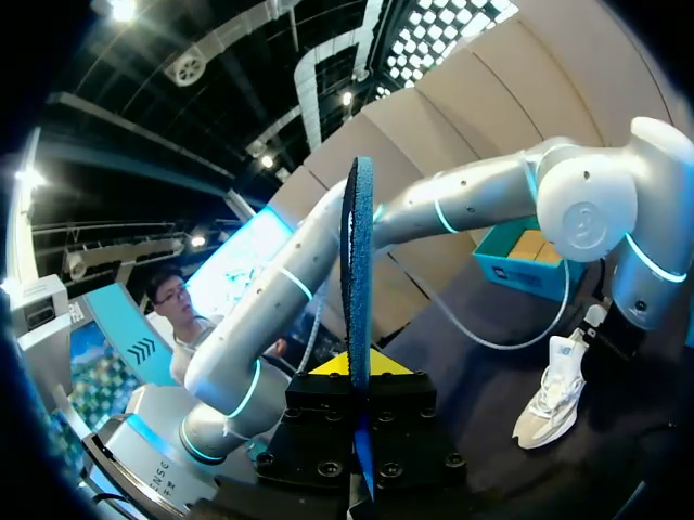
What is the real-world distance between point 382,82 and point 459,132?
14.618ft

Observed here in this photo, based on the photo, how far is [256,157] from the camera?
518.9 cm

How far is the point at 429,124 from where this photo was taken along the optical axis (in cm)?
178.3

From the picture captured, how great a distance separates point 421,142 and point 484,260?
1497 mm

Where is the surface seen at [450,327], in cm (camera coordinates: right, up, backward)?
(31.8, -22.1, -76.2)

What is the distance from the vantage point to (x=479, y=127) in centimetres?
177.6

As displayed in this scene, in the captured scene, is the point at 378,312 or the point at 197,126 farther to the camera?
the point at 197,126

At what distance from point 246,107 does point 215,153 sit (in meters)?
1.310

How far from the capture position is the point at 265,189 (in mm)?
6300

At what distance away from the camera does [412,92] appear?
5.685 feet

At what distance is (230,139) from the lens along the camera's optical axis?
13.285 feet

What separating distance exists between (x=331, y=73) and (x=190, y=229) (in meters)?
5.609

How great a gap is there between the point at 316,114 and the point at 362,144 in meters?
4.523

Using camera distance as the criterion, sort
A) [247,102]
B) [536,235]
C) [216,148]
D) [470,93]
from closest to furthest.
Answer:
[536,235] < [470,93] < [247,102] < [216,148]

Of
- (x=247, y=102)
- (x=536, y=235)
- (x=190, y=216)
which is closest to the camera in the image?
(x=536, y=235)

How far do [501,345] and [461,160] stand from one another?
192.0cm

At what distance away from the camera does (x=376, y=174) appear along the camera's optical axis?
5.834 feet

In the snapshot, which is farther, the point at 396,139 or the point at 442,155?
the point at 442,155

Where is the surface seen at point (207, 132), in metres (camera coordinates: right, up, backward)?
(-3.156, 2.733, -3.261)

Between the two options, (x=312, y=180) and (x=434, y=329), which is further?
(x=312, y=180)

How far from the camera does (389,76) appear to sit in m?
4.422

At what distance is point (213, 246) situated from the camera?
5563 mm

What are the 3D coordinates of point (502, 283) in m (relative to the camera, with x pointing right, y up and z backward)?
(0.485, -0.058, -0.685)
